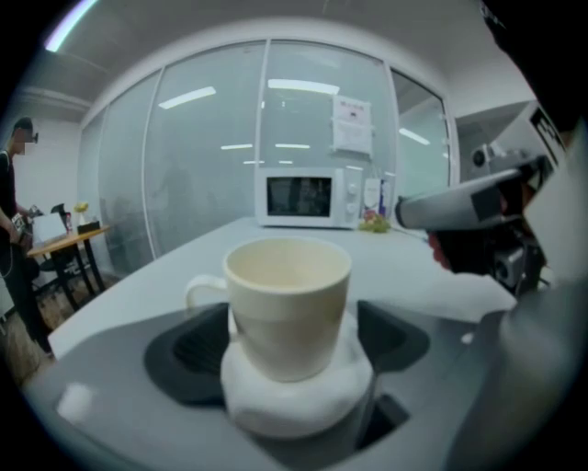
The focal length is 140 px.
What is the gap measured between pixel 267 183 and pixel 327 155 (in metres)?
0.58

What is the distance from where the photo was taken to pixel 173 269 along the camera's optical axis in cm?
22.8

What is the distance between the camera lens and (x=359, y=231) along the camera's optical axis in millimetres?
552

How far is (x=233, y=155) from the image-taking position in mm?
810

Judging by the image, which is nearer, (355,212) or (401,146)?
(355,212)

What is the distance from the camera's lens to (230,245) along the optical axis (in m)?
0.38

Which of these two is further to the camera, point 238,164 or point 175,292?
point 238,164

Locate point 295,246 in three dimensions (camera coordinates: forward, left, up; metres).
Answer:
(0.097, 0.000, -0.007)

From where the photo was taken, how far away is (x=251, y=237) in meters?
0.45

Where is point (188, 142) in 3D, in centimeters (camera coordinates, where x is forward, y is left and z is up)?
(74.3, 77.9, 69.6)

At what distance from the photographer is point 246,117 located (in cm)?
74.1

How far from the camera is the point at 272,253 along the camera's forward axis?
9.8 cm

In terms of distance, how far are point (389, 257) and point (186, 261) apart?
48.4 cm

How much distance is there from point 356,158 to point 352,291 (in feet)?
3.28

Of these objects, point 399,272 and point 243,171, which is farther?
point 243,171

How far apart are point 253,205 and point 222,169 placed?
33.2 cm

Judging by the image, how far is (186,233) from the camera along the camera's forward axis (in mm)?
924
